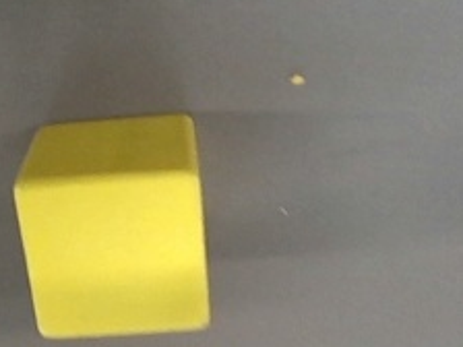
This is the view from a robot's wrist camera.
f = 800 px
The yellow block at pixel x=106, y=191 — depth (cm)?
21.3 cm.
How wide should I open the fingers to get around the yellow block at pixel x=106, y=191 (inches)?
My estimate is 1.9 in.
